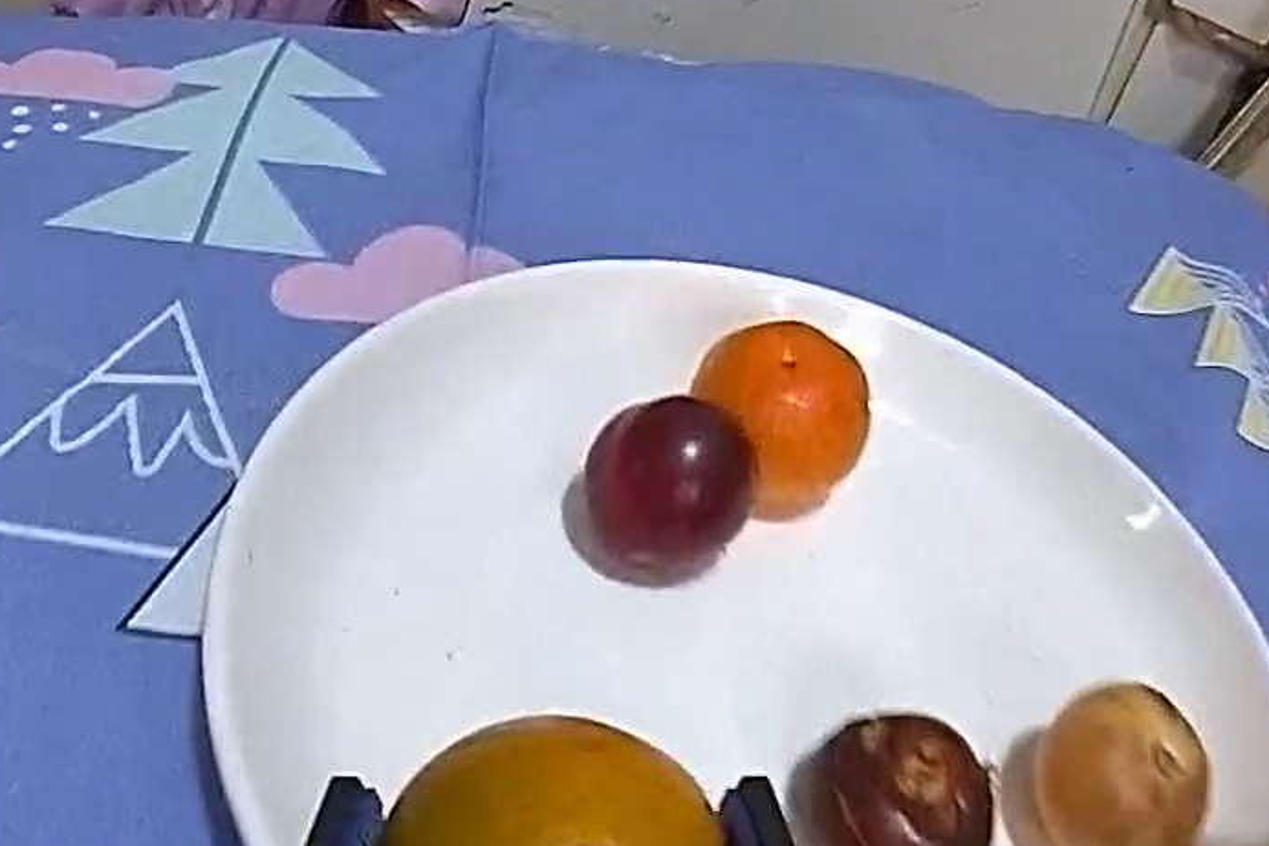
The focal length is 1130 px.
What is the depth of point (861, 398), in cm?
27.7
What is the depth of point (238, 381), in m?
0.29
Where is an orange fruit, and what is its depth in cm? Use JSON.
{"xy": [791, 381], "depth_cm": 27.0}
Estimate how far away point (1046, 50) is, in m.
1.30
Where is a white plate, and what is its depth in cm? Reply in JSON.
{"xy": [403, 596], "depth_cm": 24.7}
